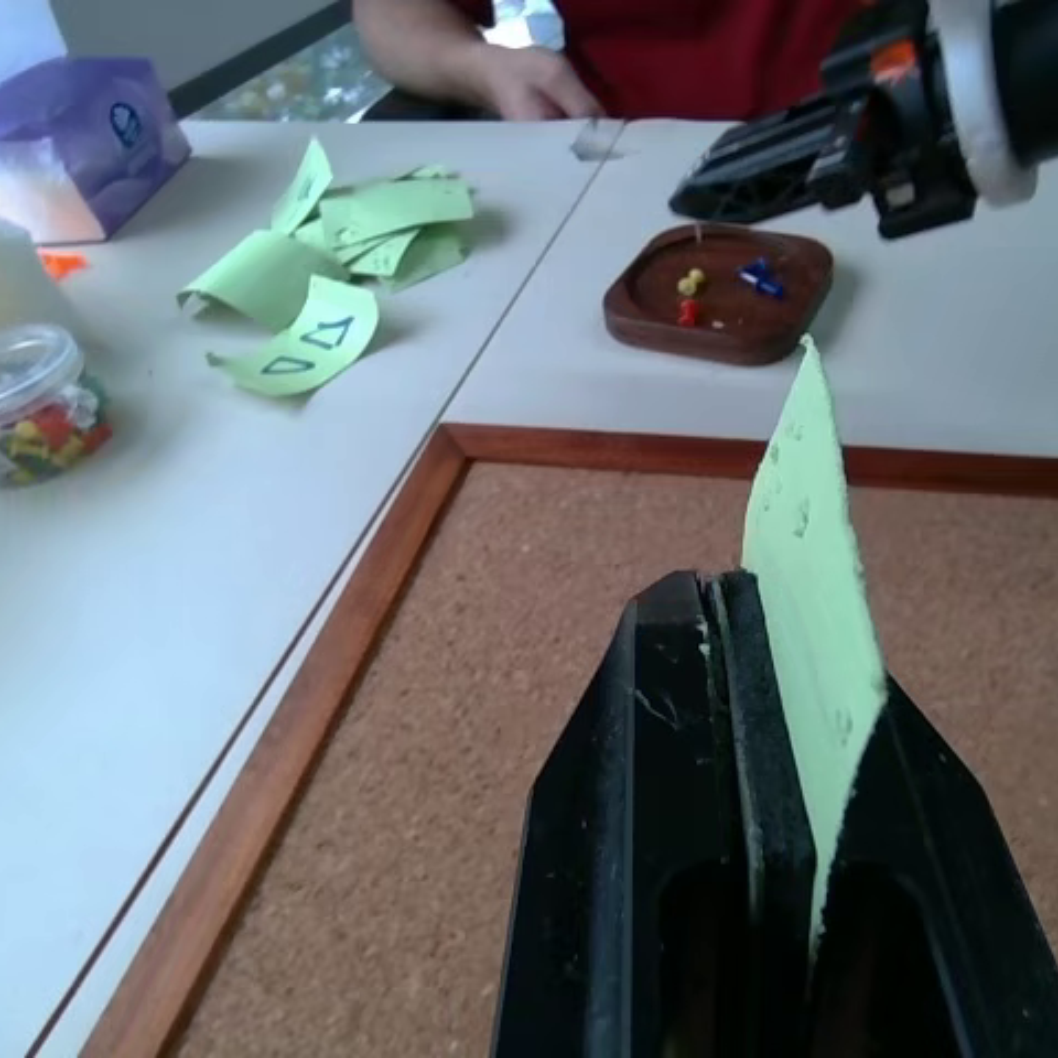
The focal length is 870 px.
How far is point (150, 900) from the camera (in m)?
0.214
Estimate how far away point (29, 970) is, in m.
0.208
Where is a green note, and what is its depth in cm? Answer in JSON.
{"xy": [816, 530], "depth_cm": 7.3}
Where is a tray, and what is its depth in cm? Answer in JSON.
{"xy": [642, 307], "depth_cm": 38.0}
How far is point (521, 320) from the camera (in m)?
0.411
